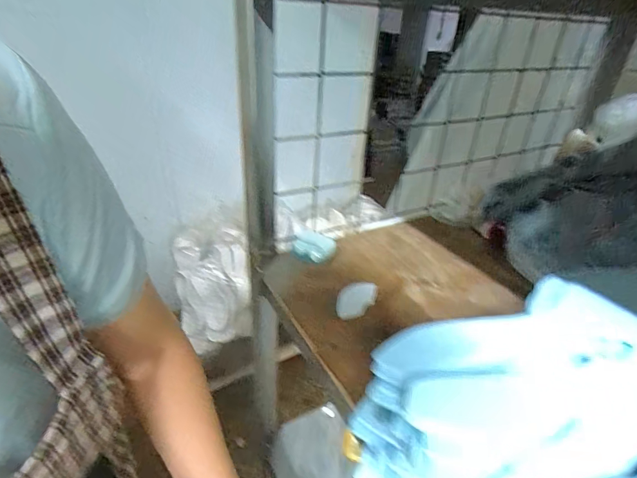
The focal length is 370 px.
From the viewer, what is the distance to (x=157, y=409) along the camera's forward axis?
0.366 meters

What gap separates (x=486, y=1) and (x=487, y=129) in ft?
0.622

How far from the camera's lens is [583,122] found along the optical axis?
692 millimetres

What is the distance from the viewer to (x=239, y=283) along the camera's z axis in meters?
1.609

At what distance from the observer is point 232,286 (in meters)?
1.618

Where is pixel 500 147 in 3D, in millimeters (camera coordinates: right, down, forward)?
(291, -146, 593)

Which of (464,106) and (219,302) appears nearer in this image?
(464,106)

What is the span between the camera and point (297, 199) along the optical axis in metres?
0.473

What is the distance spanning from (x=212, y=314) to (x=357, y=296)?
54.00 inches

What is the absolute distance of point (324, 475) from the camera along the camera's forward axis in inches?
23.80

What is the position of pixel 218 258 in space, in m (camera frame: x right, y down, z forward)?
(-0.448, 0.085, 1.646)

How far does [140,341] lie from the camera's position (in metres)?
0.346

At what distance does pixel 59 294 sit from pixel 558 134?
782 mm

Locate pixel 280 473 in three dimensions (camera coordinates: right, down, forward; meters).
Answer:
(-0.064, 0.397, 0.624)

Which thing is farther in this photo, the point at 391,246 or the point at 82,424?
the point at 391,246

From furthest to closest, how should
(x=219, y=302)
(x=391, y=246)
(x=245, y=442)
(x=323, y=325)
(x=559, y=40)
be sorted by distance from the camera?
(x=219, y=302), (x=245, y=442), (x=559, y=40), (x=391, y=246), (x=323, y=325)

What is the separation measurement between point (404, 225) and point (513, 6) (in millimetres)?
312

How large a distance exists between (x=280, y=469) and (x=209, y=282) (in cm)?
111.7

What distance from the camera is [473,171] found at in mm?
597

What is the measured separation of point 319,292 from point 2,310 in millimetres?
276

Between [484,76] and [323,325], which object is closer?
[323,325]

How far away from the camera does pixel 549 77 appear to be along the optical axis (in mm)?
581

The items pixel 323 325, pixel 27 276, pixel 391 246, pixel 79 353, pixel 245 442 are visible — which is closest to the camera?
pixel 27 276
